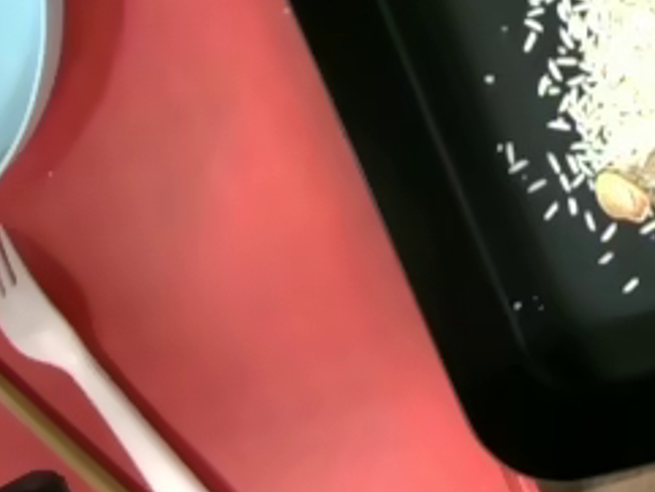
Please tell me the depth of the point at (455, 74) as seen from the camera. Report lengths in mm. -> Around 258 mm.
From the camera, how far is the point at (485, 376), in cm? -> Around 26.1 cm.
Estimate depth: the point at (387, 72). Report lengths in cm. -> Around 25.8 cm.
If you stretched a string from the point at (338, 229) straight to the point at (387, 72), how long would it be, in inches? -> Around 2.3 in.
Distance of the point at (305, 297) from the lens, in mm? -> Around 302 mm.
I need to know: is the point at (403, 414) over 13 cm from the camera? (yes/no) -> Yes.
